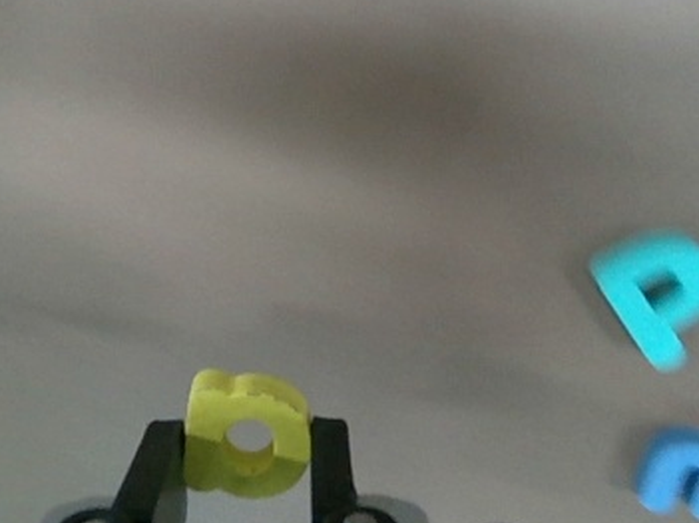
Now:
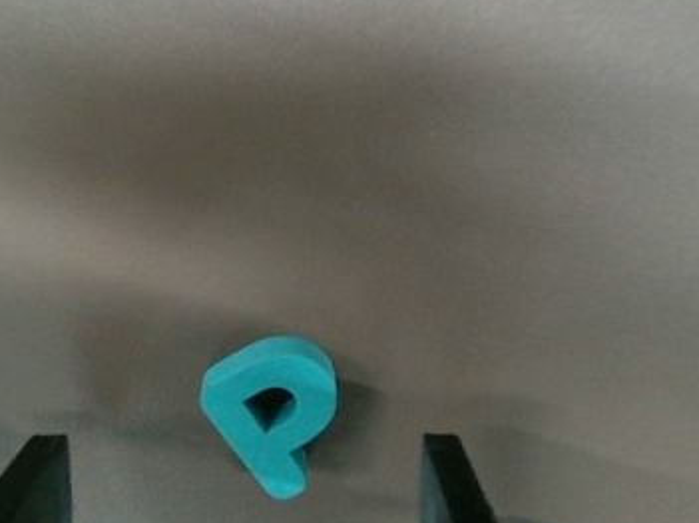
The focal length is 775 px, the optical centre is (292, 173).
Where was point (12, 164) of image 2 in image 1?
[461, 98]
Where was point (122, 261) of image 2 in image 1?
[540, 175]
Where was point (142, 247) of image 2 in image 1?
[558, 163]
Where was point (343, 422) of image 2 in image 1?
out of view
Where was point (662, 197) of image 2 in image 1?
out of view
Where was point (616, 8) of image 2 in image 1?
out of view
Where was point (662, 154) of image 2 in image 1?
out of view
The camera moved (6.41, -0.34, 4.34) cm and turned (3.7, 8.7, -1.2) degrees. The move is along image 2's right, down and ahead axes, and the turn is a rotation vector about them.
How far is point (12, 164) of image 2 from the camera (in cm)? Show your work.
In image 1: (461, 98)
Lens distortion: small
Corrected for the turn = (461, 98) rotated by (-3.7, -8.7, 1.2) degrees = (341, 152)
Disparity in x = 341 − 12 = 329 px
Pixels from centre = 341 − 292 = 49 px
Depth = (focal length × move right − pixels from centre × move ahead) / disparity = (775 × 6.41 − 49 × 4.34) / 329 = (4967.75 − 212.66) / 329 = 4755.09 / 329 = 14.5 cm
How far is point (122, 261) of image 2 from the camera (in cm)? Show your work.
In image 1: (540, 175)
Lens distortion: small
Corrected for the turn = (540, 175) rotated by (-3.7, -8.7, 1.2) degrees = (415, 228)
Disparity in x = 415 − 122 = 293 px
Pixels from centre = 415 − 292 = 123 px
Depth = (focal length × move right − pixels from centre × move ahead) / disparity = (775 × 6.41 − 123 × 4.34) / 293 = (4967.75 − 533.82) / 293 = 4433.93 / 293 = 15.1 cm
